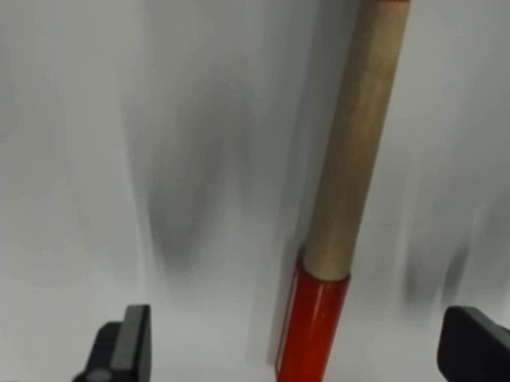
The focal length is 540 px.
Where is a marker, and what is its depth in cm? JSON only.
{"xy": [347, 167], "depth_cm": 14.5}
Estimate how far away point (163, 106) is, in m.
0.154
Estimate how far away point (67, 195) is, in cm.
17.4
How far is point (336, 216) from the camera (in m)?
0.152
